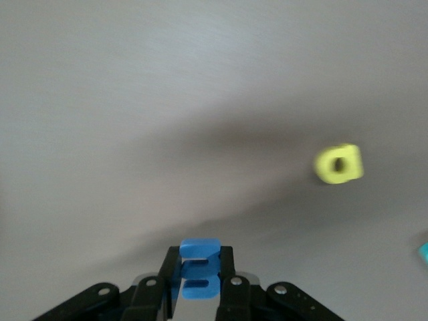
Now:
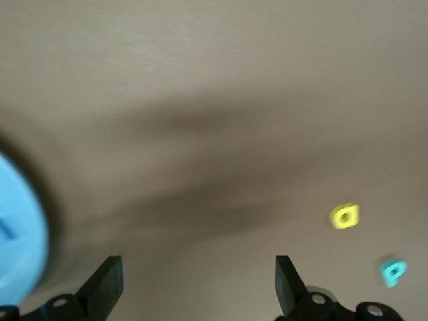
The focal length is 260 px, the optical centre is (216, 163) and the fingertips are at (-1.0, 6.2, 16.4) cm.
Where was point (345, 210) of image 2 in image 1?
[337, 155]
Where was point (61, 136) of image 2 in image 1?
out of view
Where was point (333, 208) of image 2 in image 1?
[316, 152]
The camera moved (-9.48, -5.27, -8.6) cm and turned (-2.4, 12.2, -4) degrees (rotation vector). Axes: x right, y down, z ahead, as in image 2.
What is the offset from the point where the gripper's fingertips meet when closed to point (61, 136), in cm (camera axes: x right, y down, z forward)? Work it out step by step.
Same point in image 1: out of view, so can't triangulate
Estimated depth ~ 20.9 cm
Right of the camera = (x - centre x) * depth / focal length = (61 - 216) * 20.9 / 260 = -12.5 cm
Down from the camera = (y - centre y) * depth / focal length = (136 - 163) * 20.9 / 260 = -2.2 cm
Offset = (right, down, depth) - fingertips = (-12.5, -2.2, 20.9) - (-1.0, 6.2, 16.4) = (-11.5, -8.4, 4.5) cm
Would the fingertips close on that exact spot? no
